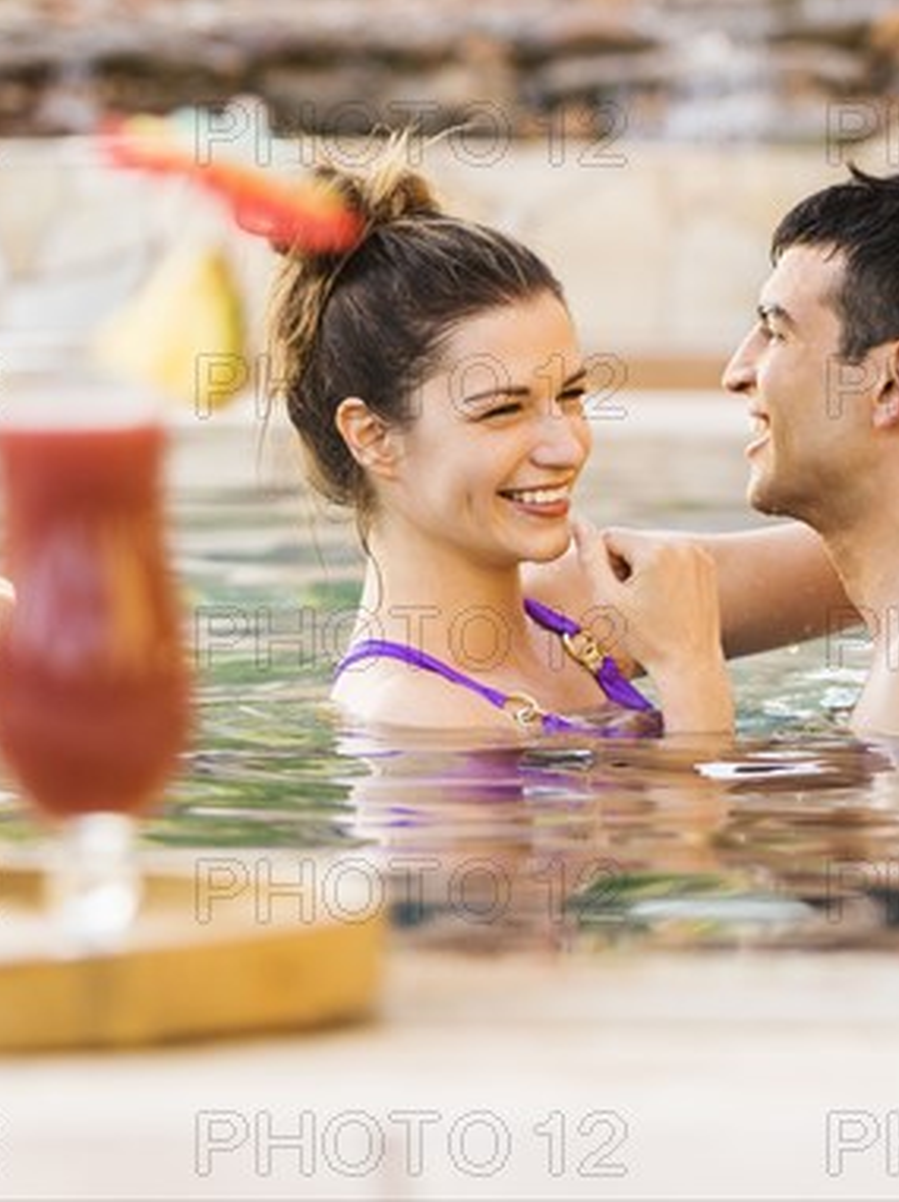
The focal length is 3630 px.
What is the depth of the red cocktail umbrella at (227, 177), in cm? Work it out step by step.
Edges: (108, 120), (356, 243)
True span ≈ 19.5 cm
Span in pixels = √((356 - 108)² + (243 - 120)²) = 277 px
Distance = focal length · true span / span in pixels = 3630 · 19.5 / 277 = 255.5 cm
